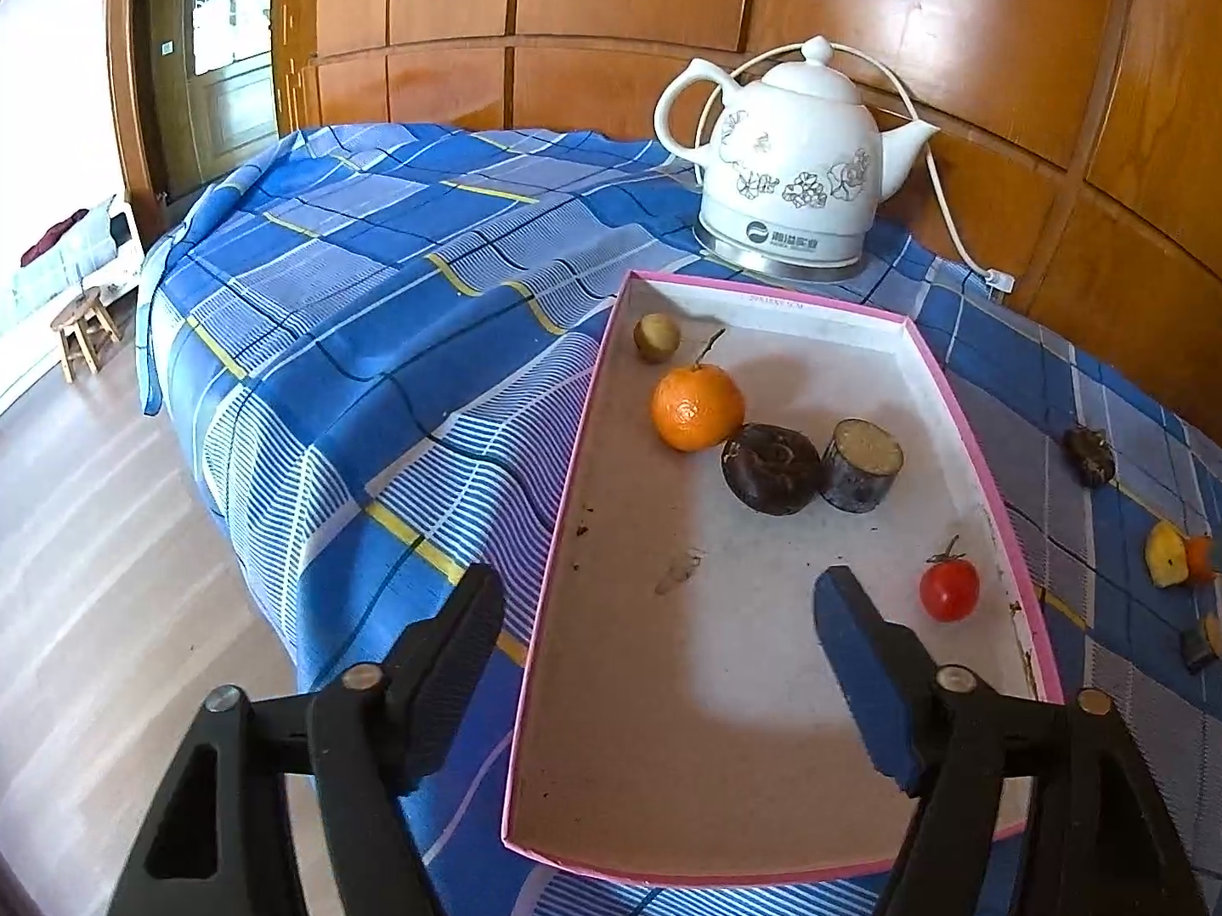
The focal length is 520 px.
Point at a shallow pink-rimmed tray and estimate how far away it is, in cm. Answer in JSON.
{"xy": [687, 745], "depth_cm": 14.6}
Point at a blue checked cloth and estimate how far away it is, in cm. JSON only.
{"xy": [370, 327], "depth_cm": 28.3}
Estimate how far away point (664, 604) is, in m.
0.18
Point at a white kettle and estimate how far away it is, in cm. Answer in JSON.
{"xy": [795, 162], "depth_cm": 33.5}
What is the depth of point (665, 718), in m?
0.15
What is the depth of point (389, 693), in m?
0.07
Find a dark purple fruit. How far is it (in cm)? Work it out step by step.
Pixel: (772, 466)
Edge pixels: (722, 469), (820, 469)
Apparent span = 820 − 722 = 98 px
Physical span ≈ 4.2 cm
Depth = focal length × physical span ÷ apparent span = 520 × 4.2 ÷ 98 = 22.3 cm
